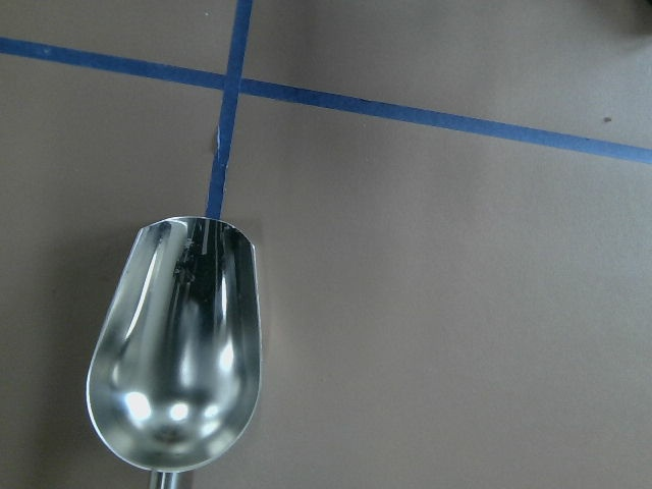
Input: From where this photo was taken, how far away is the surface at (67, 394)? Answer in centimetres. Answer in JSON.
Output: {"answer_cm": 30.4}
Input: What's the depth to the surface at (474, 164)? Answer in centimetres. Answer in JSON.
Output: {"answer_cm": 32.2}
Input: How long would a straight line from the surface at (114, 158) to the empty metal scoop at (178, 346) be? Answer in centimetres. Answer in JSON.
Output: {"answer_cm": 12.8}
Input: Tell me how far into the scene the surface at (65, 331) sits, measured from the camera. Answer in centimetres. Answer in JSON.
Output: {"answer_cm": 30.3}
